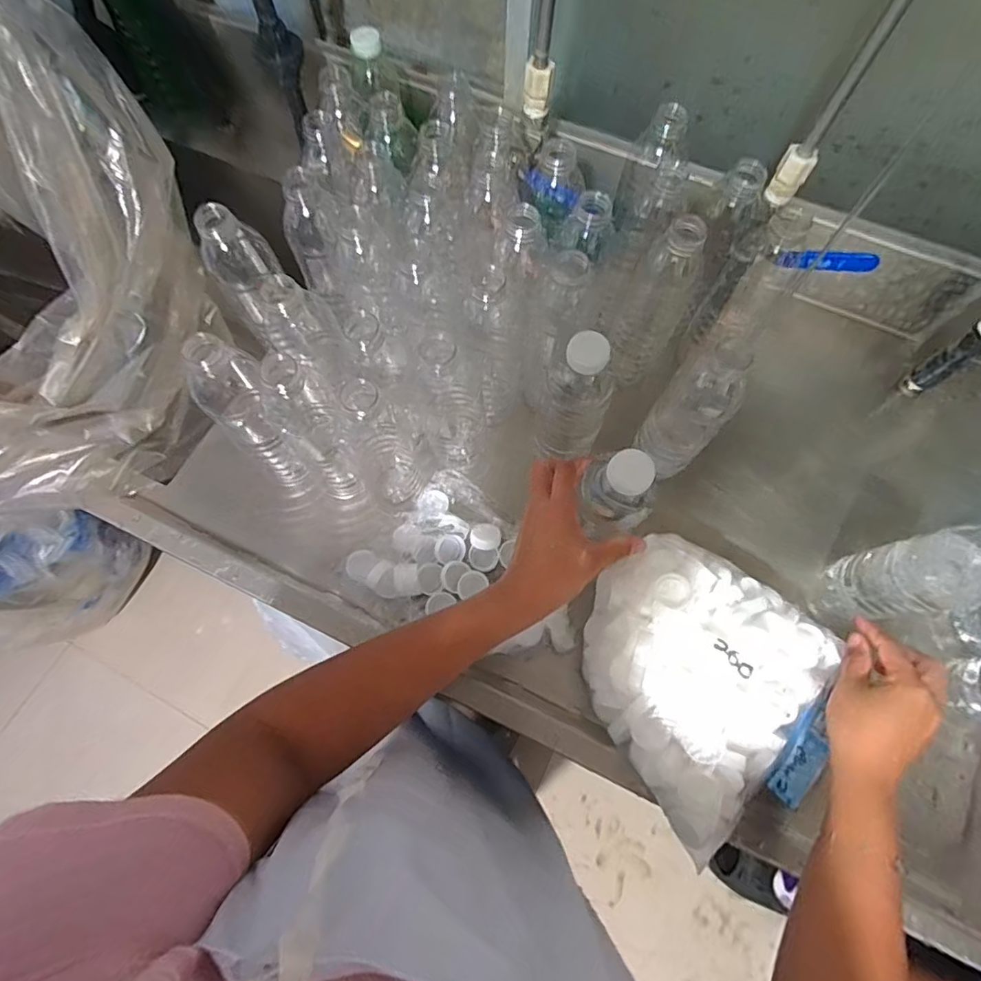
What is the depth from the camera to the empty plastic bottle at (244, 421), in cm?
47.7
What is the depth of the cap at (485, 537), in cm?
53.5
